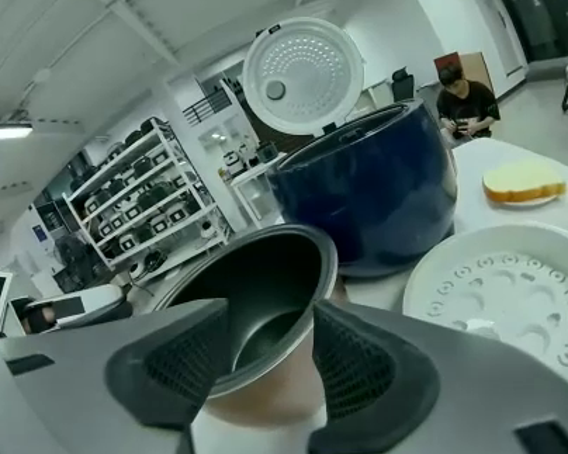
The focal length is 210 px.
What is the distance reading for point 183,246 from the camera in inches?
127.14

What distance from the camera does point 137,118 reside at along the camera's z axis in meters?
2.80

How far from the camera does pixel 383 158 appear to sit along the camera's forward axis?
8.03 inches

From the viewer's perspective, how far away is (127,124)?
2820 millimetres

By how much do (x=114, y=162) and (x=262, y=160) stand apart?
2.09m

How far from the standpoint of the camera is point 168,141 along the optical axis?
238.6 centimetres

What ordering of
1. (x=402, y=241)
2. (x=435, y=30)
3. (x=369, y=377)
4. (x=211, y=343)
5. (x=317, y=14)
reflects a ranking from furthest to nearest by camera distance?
(x=317, y=14) → (x=435, y=30) → (x=402, y=241) → (x=211, y=343) → (x=369, y=377)

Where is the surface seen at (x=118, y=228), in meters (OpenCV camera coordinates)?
(-2.565, 0.096, 2.809)

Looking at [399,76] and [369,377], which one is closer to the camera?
[369,377]

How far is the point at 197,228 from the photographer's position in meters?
3.26

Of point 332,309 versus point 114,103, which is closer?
point 332,309

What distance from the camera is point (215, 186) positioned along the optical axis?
303.0cm

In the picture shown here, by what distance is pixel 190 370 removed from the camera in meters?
0.08

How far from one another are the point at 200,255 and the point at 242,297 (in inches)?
113.96

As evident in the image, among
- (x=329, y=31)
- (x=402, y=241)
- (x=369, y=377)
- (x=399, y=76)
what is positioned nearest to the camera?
(x=369, y=377)

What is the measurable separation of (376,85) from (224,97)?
3346 millimetres

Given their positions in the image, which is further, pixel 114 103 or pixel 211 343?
pixel 114 103

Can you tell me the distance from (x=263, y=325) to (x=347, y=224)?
0.19 metres

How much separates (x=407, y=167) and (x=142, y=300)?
341.7 cm

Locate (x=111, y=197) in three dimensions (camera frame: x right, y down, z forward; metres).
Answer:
(-2.622, -0.374, 2.660)

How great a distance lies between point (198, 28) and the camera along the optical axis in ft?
6.60

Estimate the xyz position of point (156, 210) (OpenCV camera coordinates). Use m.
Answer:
(-1.836, -0.204, 2.775)

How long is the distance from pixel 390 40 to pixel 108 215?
5.31 metres
